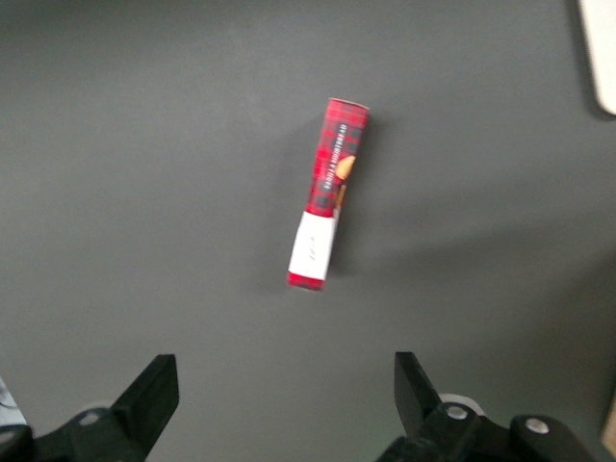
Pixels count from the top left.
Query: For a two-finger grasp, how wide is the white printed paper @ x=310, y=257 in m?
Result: 0.040
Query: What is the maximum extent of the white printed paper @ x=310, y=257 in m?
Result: 0.071
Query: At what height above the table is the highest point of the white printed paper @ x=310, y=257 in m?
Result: 0.105
